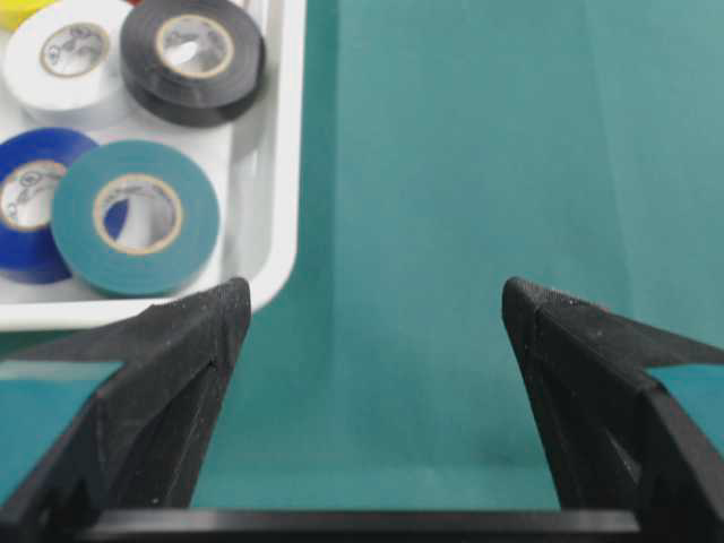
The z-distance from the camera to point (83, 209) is 31.1 cm.
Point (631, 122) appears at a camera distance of 35.5 cm.
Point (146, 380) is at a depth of 11.1 cm.
